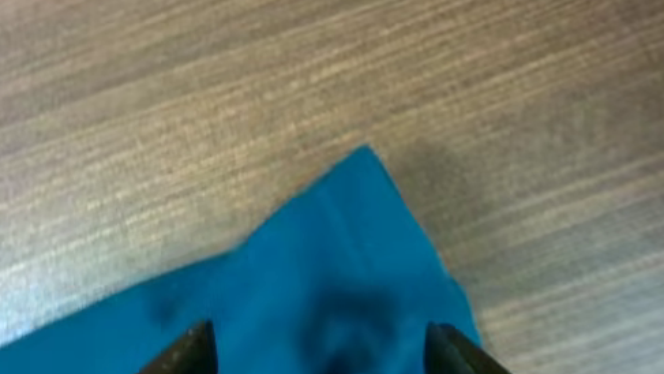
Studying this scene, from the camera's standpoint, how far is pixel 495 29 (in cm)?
16.2

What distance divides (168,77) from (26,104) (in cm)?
6.3

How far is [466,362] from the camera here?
0.240ft

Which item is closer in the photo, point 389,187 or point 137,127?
point 389,187

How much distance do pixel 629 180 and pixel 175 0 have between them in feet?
0.607

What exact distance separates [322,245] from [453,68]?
80 millimetres

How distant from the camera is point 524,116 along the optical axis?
15.3cm

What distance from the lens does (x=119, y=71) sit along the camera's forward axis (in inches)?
7.09

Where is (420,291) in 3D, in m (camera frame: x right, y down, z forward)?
(0.028, 0.032, 0.138)

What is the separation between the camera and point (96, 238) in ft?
0.537

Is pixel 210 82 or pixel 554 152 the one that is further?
pixel 210 82

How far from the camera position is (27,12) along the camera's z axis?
0.637ft

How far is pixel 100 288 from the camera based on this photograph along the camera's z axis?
6.25 inches

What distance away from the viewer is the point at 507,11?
163 millimetres

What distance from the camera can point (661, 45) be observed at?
15.2 centimetres

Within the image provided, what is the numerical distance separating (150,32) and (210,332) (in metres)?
0.142

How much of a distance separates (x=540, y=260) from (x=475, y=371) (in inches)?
3.30

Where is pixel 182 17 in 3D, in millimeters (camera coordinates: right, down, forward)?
(-62, -71, 182)

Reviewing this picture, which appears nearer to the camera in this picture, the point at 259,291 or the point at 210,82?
the point at 259,291

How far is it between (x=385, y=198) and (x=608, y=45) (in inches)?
3.81

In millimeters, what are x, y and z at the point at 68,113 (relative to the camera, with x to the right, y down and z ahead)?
(-107, -30, 179)
